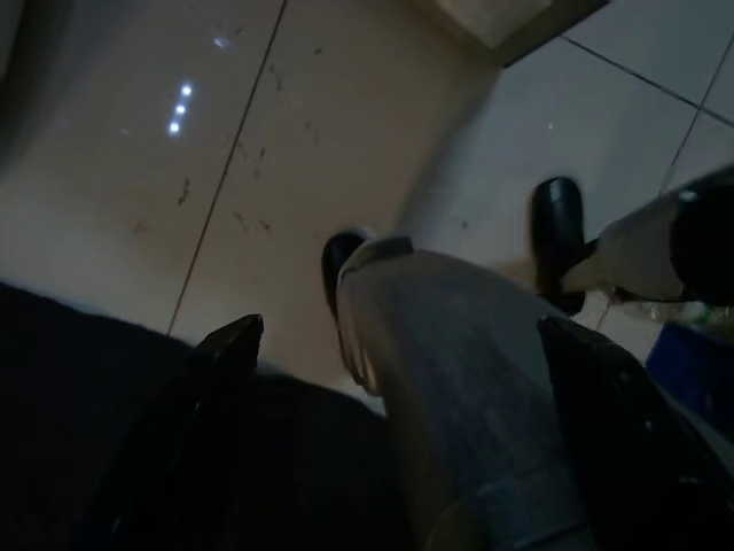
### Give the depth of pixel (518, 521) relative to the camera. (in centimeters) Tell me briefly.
Roughly 9.4 cm from the viewpoint.

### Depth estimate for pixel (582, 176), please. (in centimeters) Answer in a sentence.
That's 62.8 cm.

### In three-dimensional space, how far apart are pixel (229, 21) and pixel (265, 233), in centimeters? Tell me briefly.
Best guess: 25.7 cm.

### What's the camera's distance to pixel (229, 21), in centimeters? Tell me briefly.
53.7 cm from the camera.

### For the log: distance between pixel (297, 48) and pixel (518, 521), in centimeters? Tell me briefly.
About 57.6 cm.

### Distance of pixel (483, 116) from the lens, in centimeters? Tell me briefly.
59.9 cm or so.

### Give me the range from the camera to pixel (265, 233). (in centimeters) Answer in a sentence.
It's 59.7 cm away.

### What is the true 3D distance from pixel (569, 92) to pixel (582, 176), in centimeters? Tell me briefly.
Estimated: 11.3 cm.

